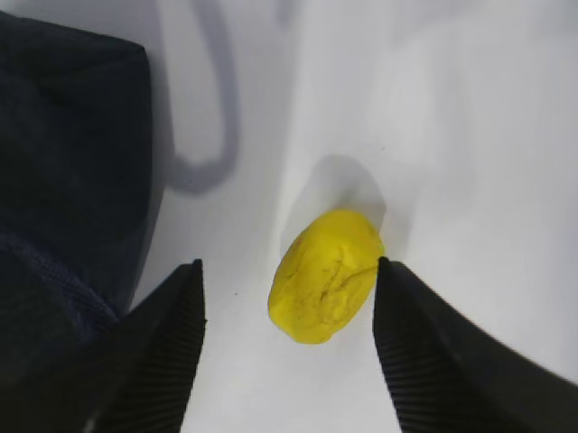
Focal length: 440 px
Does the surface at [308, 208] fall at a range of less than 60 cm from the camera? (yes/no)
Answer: yes
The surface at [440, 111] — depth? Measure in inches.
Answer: approximately 10.7 in
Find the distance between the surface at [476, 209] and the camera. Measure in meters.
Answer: approximately 0.262 m
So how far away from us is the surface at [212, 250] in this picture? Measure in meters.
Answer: approximately 0.314 m
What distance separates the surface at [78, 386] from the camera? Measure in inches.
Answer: approximately 2.6 in
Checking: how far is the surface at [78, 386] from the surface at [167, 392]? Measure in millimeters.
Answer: approximately 27 mm
